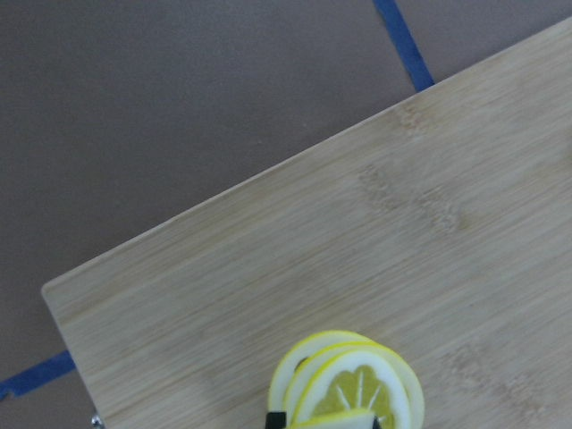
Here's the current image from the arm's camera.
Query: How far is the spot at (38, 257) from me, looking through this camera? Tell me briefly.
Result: The estimated depth of the spot at (38, 257) from the camera is 201 millimeters.
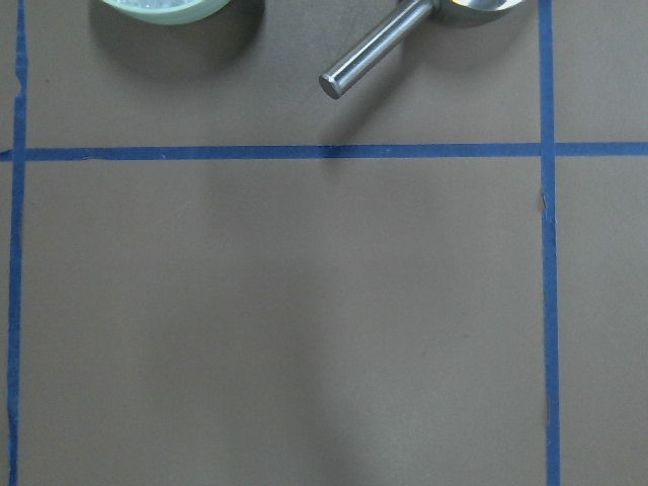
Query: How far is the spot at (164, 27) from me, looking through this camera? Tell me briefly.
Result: The estimated depth of the spot at (164, 27) from the camera is 357 millimeters.
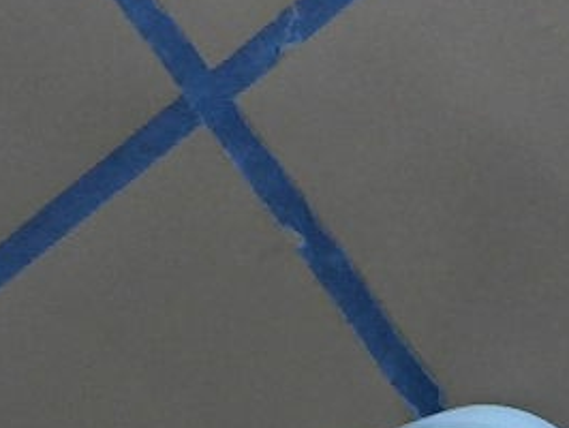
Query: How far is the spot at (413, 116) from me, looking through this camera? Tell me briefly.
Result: The estimated depth of the spot at (413, 116) from the camera is 247 millimeters.
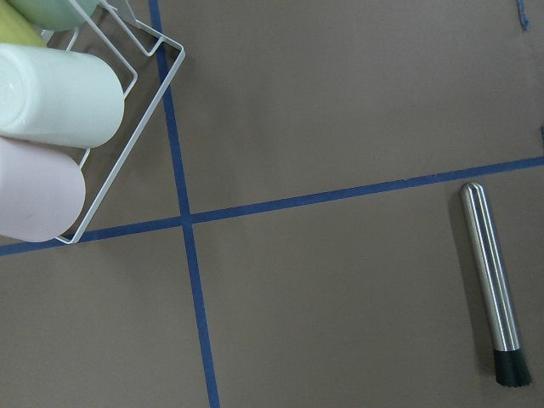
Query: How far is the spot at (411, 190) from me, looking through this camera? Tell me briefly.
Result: The estimated depth of the spot at (411, 190) from the camera is 422 millimeters.
